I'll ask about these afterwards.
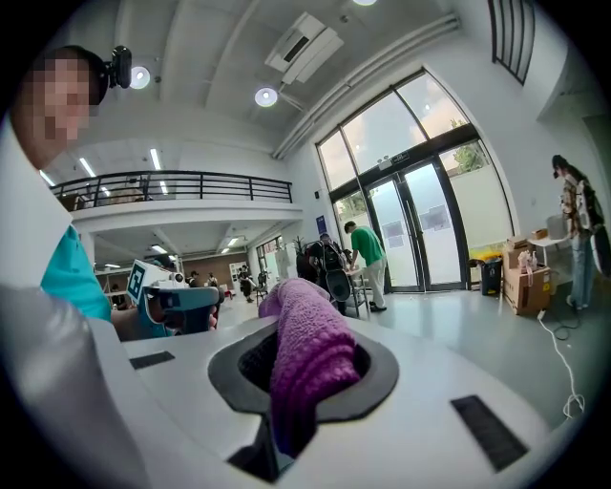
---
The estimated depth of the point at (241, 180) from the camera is 3.6 metres.
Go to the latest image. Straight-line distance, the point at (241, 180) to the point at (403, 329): 4.7 metres.
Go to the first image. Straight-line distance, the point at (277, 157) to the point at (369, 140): 3.1 metres.
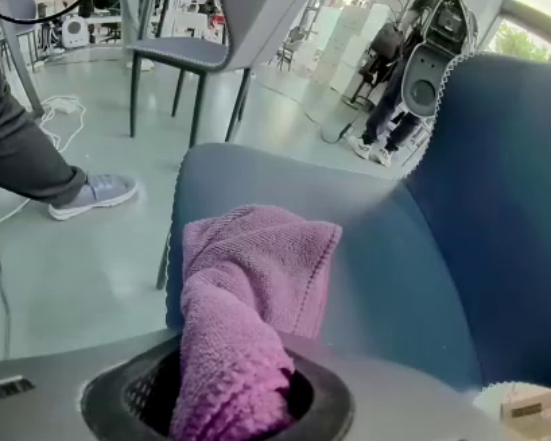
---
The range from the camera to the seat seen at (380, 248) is 0.2 metres.
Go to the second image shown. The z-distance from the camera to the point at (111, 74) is 1.1 metres.
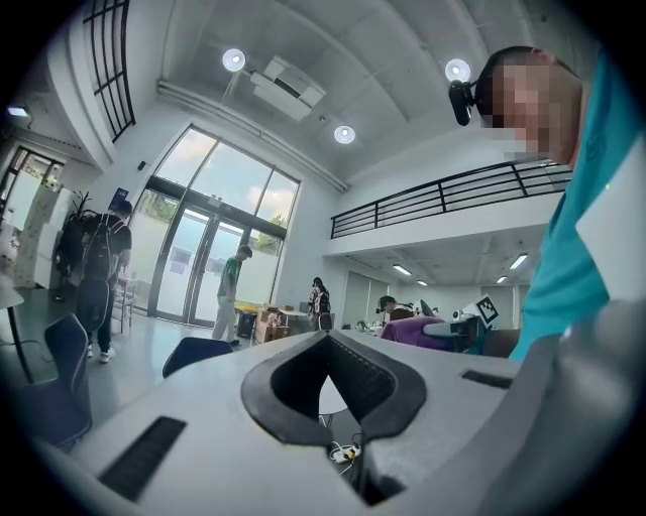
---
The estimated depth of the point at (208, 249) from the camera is 2.9 metres.
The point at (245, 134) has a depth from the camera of 3.1 metres.
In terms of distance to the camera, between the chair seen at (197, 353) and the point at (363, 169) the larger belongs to the point at (363, 169).
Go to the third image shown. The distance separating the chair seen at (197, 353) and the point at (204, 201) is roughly 3.4 metres.
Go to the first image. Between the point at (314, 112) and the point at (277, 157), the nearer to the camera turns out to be the point at (314, 112).
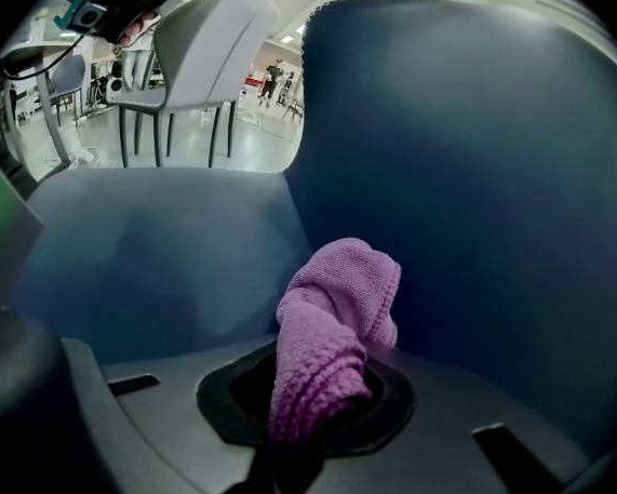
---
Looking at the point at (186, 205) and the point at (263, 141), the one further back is the point at (263, 141).
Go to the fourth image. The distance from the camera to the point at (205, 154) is 0.9 metres.
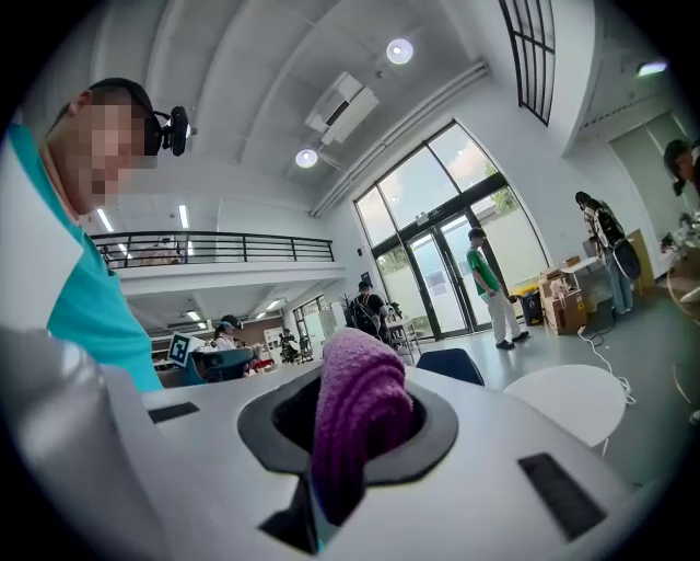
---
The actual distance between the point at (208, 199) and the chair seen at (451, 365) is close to 5.7 metres.
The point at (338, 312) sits 4.8 metres from the camera.
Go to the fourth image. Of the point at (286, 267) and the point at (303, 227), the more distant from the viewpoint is the point at (303, 227).
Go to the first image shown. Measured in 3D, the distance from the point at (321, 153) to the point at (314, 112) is 1.2 metres.
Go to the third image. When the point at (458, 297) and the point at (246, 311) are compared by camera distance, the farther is the point at (458, 297).
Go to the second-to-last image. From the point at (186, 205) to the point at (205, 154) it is 1.2 metres.
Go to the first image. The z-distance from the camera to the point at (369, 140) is 2.8 metres.
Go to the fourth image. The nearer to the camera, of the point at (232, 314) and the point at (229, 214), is the point at (232, 314).
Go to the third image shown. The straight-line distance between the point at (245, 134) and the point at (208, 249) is 3.1 metres.
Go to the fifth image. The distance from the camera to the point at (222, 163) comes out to 3.4 metres.
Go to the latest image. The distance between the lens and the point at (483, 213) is 2.7 metres.
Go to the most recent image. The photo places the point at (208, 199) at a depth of 3.3 metres.
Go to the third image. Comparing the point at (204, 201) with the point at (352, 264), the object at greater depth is the point at (352, 264).
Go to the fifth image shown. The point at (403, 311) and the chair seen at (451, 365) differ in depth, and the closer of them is the chair seen at (451, 365).
